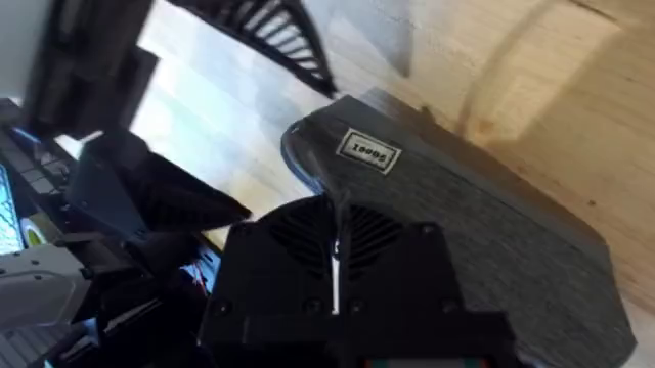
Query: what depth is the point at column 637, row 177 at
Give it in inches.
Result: 8.7 inches
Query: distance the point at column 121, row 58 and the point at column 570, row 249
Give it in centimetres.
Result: 26.2 centimetres
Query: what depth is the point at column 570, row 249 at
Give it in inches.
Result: 8.5 inches
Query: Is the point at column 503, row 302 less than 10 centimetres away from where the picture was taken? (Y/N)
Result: N
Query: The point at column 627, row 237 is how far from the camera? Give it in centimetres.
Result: 23.3 centimetres
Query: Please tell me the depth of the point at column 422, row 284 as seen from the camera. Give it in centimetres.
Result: 11.8 centimetres
